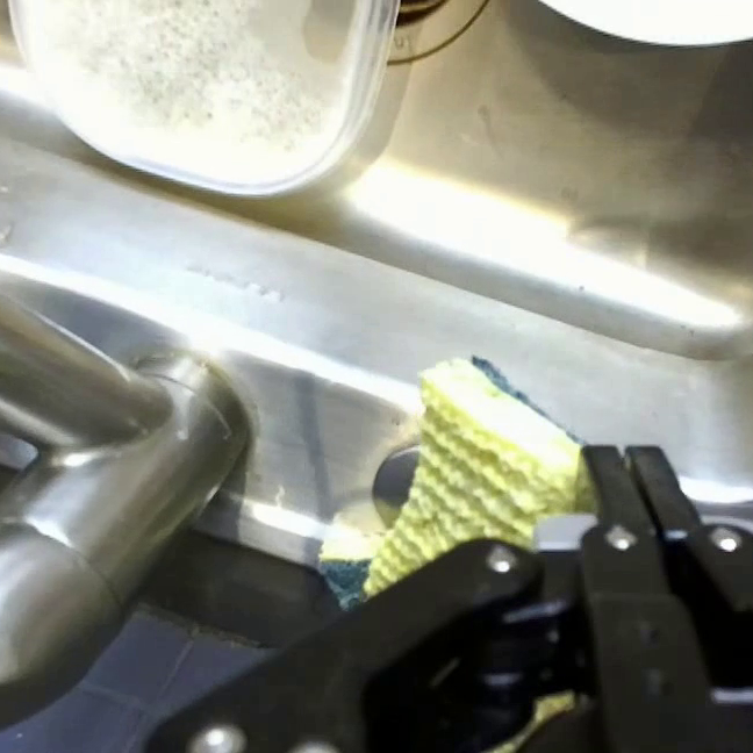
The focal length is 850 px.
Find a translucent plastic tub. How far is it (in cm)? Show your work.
Pixel: (206, 92)
Edges: (48, 97), (377, 97)
Apparent size = 377 - 48 = 329 px
True size ≈ 14.0 cm
Depth = focal length · true size / apparent size = 850 · 14.0 / 329 = 36.2 cm
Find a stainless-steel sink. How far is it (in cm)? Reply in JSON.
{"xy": [681, 206], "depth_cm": 38.0}
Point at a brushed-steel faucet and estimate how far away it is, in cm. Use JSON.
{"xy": [65, 556], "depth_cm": 23.8}
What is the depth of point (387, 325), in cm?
34.3
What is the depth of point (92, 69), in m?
0.348
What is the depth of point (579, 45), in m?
0.363
